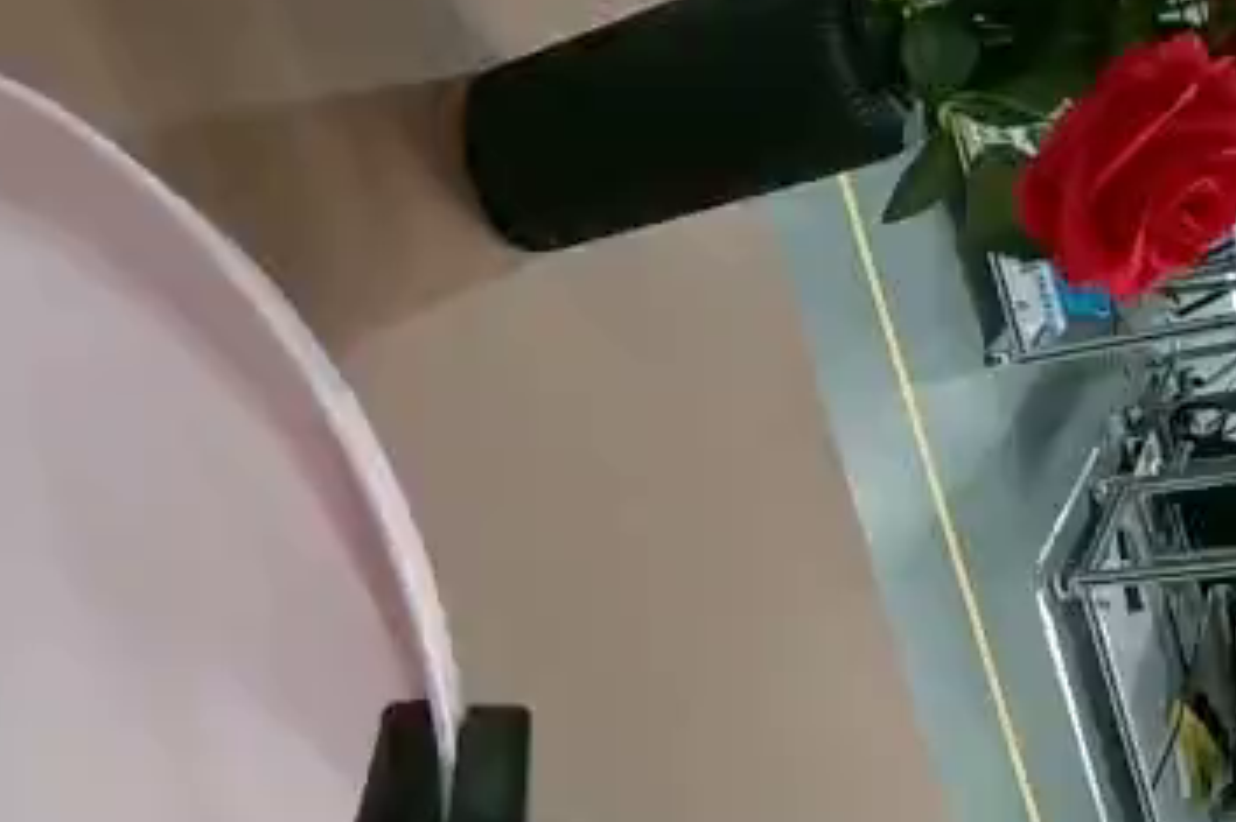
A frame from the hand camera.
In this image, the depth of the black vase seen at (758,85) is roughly 55.5 cm.
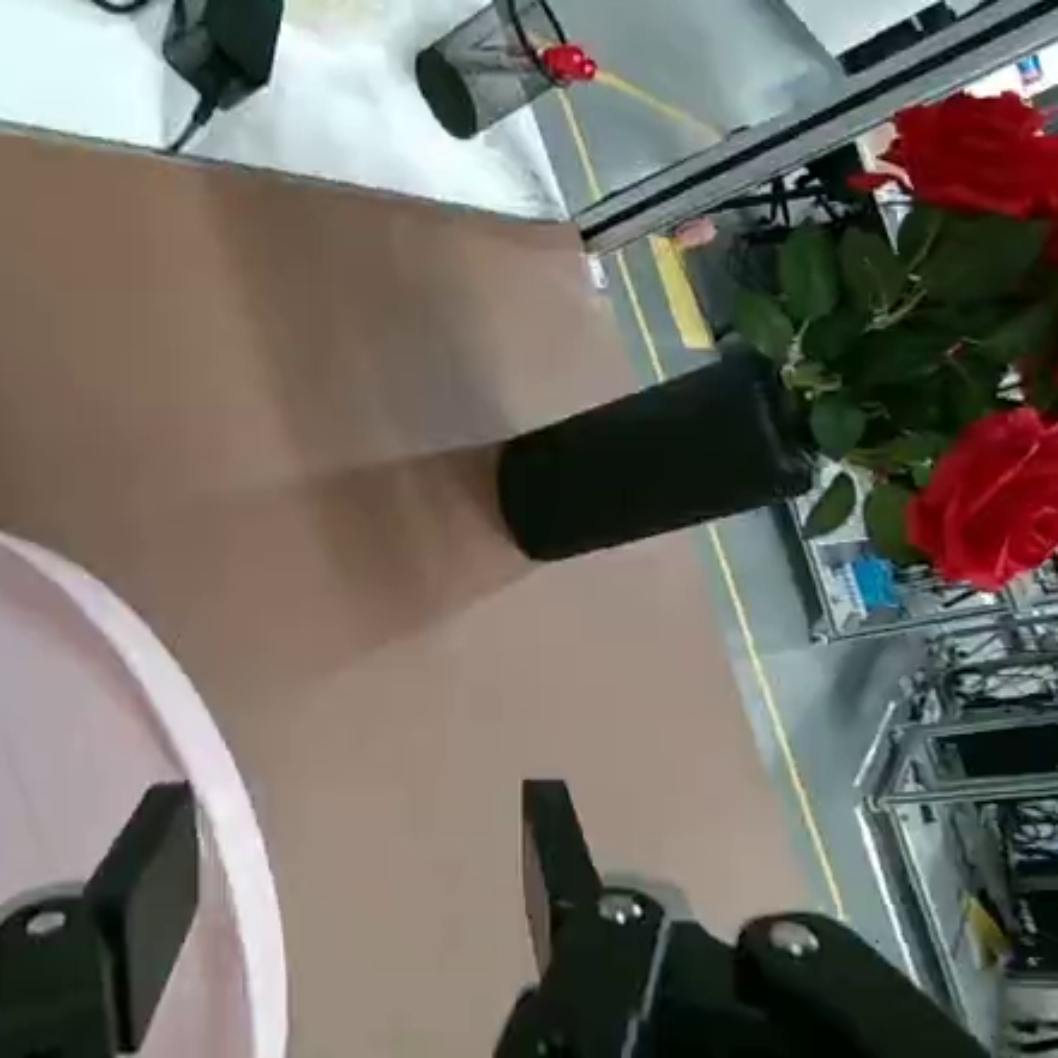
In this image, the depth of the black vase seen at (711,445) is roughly 55.3 cm.
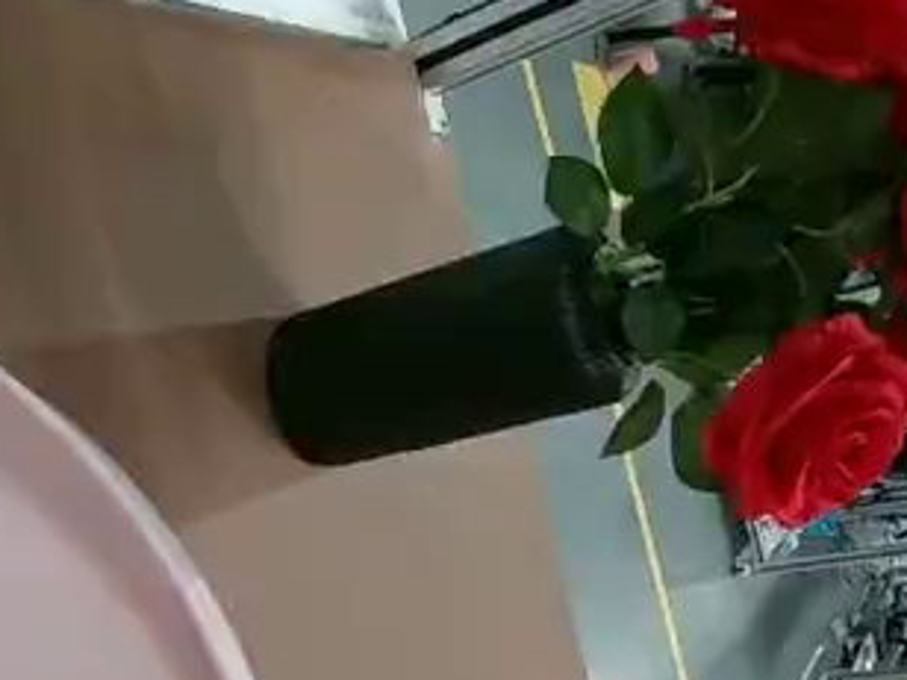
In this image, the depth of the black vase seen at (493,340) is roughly 57.1 cm.
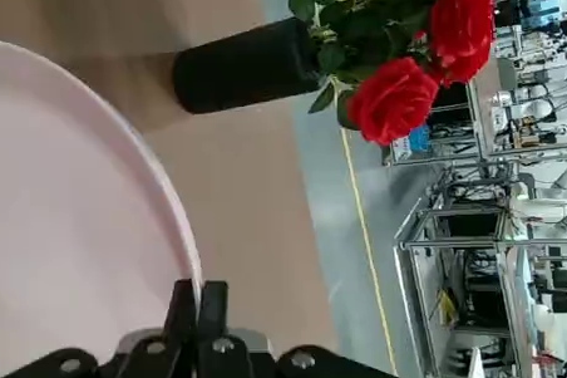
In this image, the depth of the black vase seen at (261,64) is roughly 58.9 cm.
